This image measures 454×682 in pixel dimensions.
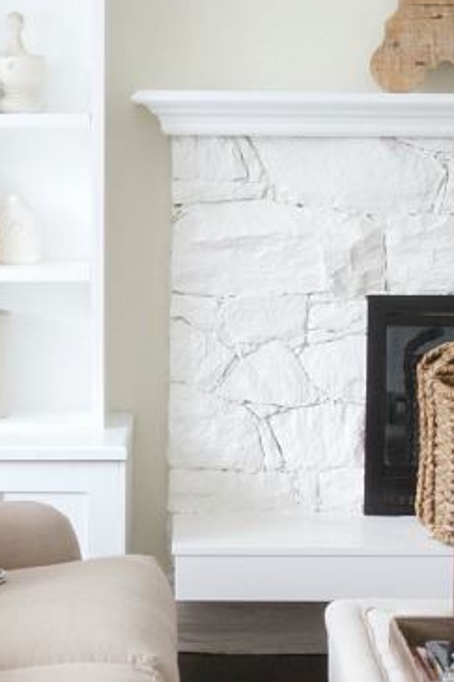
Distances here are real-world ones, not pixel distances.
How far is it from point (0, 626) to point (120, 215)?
175cm

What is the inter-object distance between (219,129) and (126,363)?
67 cm

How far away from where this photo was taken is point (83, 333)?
4561 mm

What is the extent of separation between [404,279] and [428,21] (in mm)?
654

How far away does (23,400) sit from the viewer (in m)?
4.57

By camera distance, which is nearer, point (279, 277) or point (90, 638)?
point (90, 638)

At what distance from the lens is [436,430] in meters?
4.22

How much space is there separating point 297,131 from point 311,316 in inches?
18.9

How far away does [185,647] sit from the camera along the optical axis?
4.58 meters

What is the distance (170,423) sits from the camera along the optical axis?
4.53m

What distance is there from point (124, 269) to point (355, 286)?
0.61 m

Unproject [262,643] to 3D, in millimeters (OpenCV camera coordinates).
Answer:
(95, 807, 4569)

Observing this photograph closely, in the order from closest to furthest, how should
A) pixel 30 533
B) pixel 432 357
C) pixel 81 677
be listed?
pixel 81 677, pixel 30 533, pixel 432 357

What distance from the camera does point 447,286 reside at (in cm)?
451

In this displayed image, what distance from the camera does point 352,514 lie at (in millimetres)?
4534

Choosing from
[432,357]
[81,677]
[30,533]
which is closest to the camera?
[81,677]

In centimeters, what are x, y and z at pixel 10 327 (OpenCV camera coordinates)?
(-57, -3, 453)

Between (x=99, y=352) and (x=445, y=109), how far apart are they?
105 centimetres

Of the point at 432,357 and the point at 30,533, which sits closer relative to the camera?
the point at 30,533

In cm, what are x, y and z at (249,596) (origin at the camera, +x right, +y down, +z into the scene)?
(5, 63, 419)

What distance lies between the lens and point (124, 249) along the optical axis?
180 inches

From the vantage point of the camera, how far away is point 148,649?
2.98m

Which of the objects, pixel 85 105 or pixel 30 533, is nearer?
pixel 30 533
